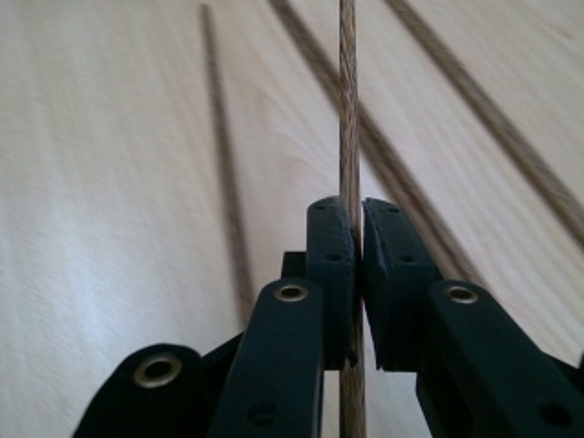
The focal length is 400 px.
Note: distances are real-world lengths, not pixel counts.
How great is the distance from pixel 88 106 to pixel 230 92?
0.070 m

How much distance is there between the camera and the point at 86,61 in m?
0.216

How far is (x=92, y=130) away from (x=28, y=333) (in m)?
0.095

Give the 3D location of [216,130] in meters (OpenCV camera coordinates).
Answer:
(-0.037, -0.044, 0.201)

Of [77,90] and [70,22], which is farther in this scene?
[70,22]

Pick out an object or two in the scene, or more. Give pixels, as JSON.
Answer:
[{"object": "single wooden chopstick", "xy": [347, 110]}]

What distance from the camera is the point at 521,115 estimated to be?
22.4 cm

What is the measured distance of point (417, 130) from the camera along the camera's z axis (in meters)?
0.212

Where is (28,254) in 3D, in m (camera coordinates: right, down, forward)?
(-0.106, 0.014, 0.166)

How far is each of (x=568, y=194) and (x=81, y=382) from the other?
0.236 meters

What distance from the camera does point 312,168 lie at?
0.195 metres

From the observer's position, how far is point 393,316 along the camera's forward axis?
0.247 ft

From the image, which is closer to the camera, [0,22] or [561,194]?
[561,194]

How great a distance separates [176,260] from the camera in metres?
0.170

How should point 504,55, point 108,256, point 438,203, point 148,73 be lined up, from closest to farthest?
point 108,256
point 438,203
point 148,73
point 504,55

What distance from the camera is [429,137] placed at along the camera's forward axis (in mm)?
210

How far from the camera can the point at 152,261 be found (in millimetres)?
168

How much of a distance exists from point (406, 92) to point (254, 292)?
0.473 feet
